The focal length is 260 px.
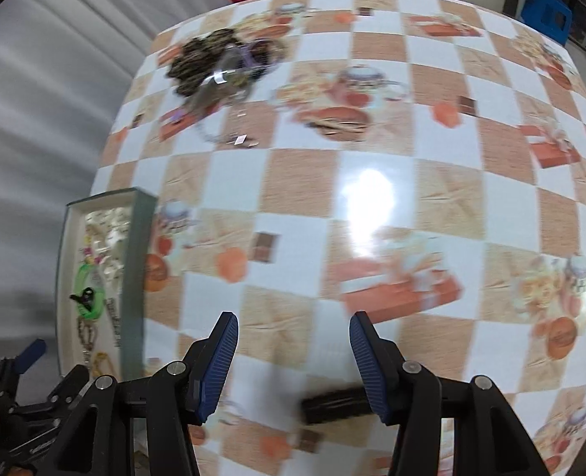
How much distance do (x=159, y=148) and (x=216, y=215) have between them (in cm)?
14.5

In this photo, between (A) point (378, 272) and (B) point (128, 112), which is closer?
(A) point (378, 272)

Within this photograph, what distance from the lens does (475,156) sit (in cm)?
18.3

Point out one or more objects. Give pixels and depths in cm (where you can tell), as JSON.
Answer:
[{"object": "black comb clip", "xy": [333, 405], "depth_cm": 17.3}, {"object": "chain", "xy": [215, 64]}]

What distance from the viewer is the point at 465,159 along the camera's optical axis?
186 mm

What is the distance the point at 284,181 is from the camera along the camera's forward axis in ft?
0.747

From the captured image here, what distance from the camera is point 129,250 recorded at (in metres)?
0.229

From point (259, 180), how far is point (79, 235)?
33.1cm

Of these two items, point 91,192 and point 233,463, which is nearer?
point 233,463

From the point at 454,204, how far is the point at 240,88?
0.815ft

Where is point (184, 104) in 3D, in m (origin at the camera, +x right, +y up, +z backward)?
(-0.146, 0.183, -0.293)

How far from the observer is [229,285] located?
223mm

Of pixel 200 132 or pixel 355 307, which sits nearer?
pixel 355 307

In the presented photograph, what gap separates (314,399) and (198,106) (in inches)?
12.78

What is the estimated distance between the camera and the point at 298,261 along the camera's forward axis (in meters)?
0.210

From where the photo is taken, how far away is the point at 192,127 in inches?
10.93

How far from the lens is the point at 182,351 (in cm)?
22.5

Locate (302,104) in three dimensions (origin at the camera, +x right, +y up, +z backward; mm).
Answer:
(9, 138, -240)
